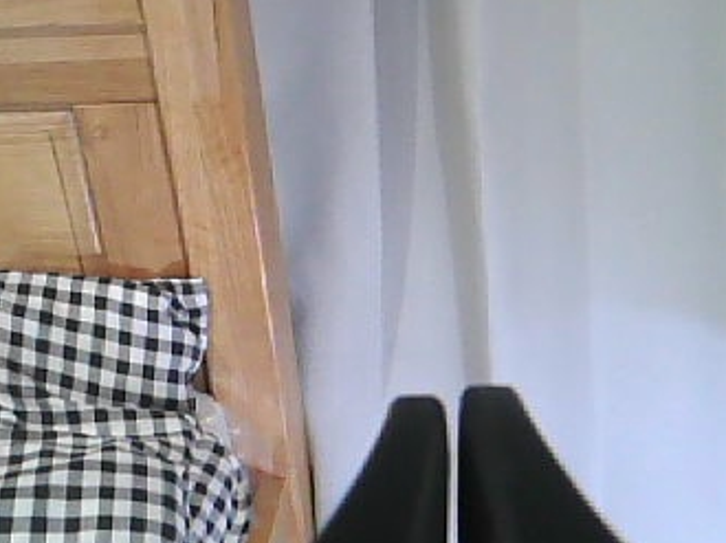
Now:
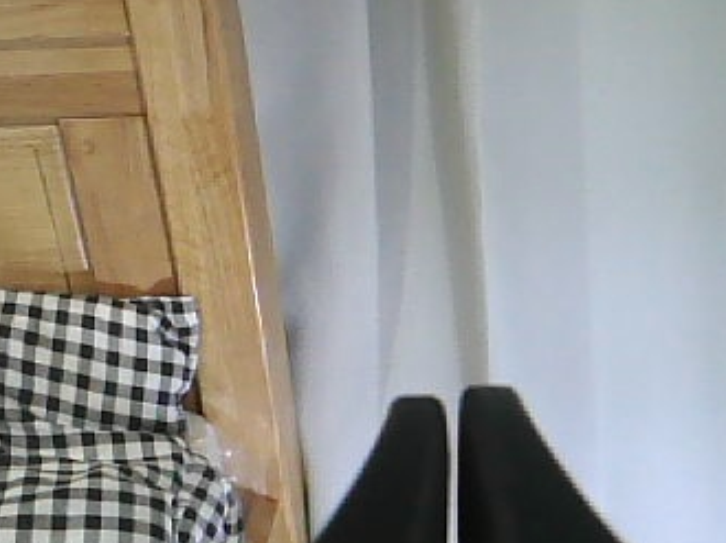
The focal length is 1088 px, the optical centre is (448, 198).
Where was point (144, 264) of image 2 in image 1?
[155, 247]
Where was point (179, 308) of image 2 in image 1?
[188, 290]
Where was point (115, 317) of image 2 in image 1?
[127, 298]
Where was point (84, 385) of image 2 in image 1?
[97, 364]
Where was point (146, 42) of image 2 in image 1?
[158, 30]
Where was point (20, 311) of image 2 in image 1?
[35, 291]
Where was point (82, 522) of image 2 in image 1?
[97, 492]
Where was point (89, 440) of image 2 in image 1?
[101, 416]
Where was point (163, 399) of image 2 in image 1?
[174, 377]
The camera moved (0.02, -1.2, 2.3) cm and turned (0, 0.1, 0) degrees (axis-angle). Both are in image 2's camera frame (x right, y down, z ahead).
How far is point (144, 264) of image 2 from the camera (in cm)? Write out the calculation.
In image 1: (155, 247)
Lens distortion: small
Corrected for the turn = (155, 247) rotated by (0, -0.1, 0) degrees = (153, 247)
Parallax in y = 247 - 264 = -17 px
Pixels from centre = 247 - 198 = 49 px
Depth = (focal length × move down - pixels from centre × move ahead) / parallax = (1088 × (-1.2) - 49 × 2.3) / (-17) = (-1305.6 - 112.7) / (-17) = -1418.3 / (-17) = 83.4 cm
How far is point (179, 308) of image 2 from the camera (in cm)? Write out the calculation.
In image 1: (188, 290)
Lens distortion: small
Corrected for the turn = (188, 290) rotated by (0, -0.1, 0) degrees = (186, 290)
Parallax in y = 290 - 308 = -18 px
Pixels from centre = 290 - 198 = 92 px
Depth = (focal length × move down - pixels from centre × move ahead) / parallax = (1088 × (-1.2) - 92 × 2.3) / (-18) = (-1305.6 - 211.6) / (-18) = -1517.2 / (-18) = 84.3 cm
